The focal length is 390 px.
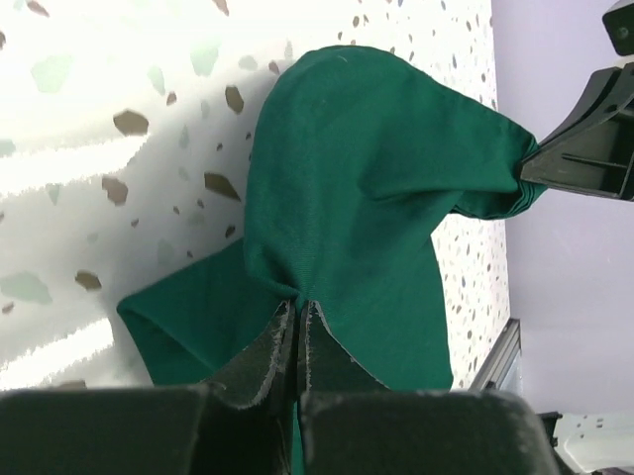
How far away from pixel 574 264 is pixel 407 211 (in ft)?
2.162

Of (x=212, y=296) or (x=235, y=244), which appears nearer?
(x=212, y=296)

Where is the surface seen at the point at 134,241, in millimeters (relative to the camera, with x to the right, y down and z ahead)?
(-108, 1, 218)

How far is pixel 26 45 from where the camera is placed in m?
0.177

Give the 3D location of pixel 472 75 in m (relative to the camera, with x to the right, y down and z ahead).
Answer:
(0.232, -0.258, 0.599)

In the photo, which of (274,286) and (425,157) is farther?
(425,157)

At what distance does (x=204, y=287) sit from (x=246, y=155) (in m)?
0.099

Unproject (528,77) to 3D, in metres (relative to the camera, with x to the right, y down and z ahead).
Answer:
(0.367, -0.292, 0.683)

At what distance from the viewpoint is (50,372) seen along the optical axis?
19.0 cm

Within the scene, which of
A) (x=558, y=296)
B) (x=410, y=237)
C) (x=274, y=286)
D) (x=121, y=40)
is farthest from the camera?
(x=558, y=296)

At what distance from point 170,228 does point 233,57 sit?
0.125 meters

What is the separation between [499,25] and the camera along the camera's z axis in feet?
2.237

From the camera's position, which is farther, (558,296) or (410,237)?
(558,296)

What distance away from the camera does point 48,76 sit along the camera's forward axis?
0.601ft

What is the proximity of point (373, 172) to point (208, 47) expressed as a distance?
13.4cm

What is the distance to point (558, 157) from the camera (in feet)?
0.930

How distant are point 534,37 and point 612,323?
0.558 metres

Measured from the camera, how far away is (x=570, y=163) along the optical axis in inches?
11.23

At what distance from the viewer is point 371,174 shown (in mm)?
240

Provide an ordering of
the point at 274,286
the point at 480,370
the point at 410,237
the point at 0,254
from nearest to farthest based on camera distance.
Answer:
the point at 274,286, the point at 0,254, the point at 410,237, the point at 480,370

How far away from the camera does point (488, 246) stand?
27.47 inches

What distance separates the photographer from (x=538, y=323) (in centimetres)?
83.5

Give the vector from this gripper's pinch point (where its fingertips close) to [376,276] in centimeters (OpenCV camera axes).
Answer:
(3.9, -0.3, 7.8)

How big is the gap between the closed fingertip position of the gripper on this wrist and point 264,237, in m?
0.030

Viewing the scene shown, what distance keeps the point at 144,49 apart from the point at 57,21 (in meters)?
0.041

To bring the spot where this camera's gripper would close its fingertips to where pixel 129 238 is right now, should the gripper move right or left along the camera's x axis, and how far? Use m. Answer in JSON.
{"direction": "left", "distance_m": 0.101}

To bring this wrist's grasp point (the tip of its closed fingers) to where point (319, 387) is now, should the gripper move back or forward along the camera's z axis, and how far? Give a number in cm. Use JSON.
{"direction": "back", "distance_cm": 7.6}
